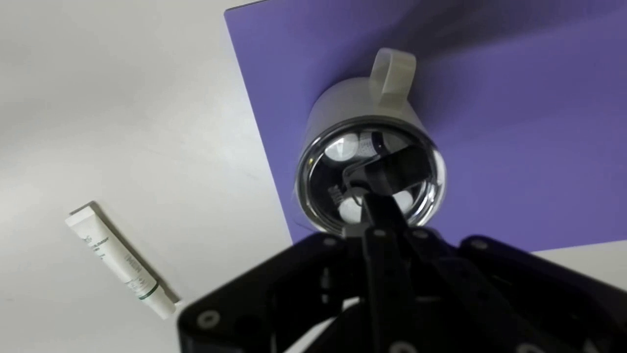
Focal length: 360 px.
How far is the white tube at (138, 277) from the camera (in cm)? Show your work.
Actual size ≈ 14.0 cm
Opposite edges: (76, 213), (172, 313)
Apparent size = √((172 - 76)² + (313 - 213)²) = 139 px
Depth = focal length · actual size / apparent size = 360 · 14.0 / 139 = 36.3 cm
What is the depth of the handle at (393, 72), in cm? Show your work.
Actual size ≈ 3.2 cm
Opposite edges: (384, 108), (399, 50)
Apparent size = √((399 - 384)² + (108 - 50)²) = 60 px
Depth = focal length · actual size / apparent size = 360 · 3.2 / 60 = 19.2 cm
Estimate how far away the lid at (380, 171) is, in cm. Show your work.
Actual size ≈ 8.2 cm
Opposite edges: (296, 181), (443, 165)
Apparent size = √((443 - 296)² + (181 - 165)²) = 148 px
Depth = focal length · actual size / apparent size = 360 · 8.2 / 148 = 19.9 cm
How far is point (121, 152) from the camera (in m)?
0.32
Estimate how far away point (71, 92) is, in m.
0.29
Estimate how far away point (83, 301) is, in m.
0.41
